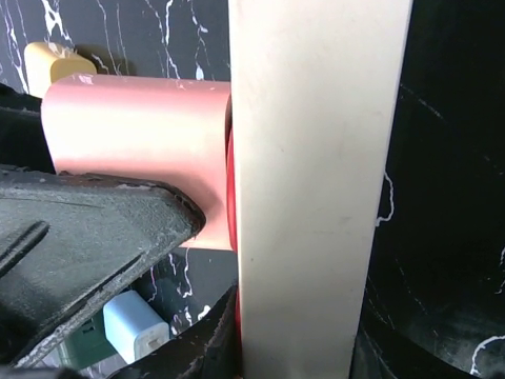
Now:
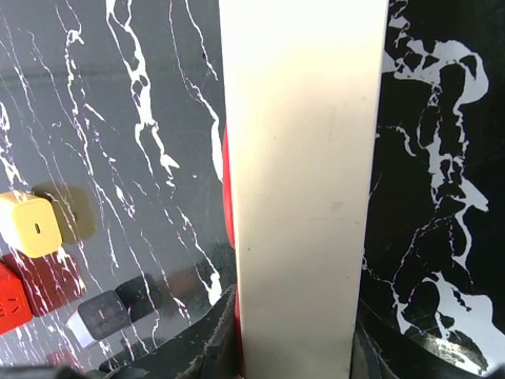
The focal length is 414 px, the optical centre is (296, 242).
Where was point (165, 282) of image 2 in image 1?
hidden
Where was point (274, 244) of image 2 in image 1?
moved
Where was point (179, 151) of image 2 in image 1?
hidden
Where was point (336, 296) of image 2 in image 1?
moved
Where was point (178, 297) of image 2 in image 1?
hidden
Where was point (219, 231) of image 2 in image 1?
hidden
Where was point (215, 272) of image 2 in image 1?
hidden
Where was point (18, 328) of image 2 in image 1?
hidden
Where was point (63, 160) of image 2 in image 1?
[129, 18]
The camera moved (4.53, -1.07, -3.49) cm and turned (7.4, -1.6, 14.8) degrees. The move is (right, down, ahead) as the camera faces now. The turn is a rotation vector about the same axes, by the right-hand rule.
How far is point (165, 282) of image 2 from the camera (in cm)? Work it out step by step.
In image 1: hidden, so can't triangulate
Depth by eye ≈ 23.5 cm
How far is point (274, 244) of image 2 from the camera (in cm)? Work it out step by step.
In image 1: it moved, so can't triangulate
Depth by eye ≈ 8.5 cm
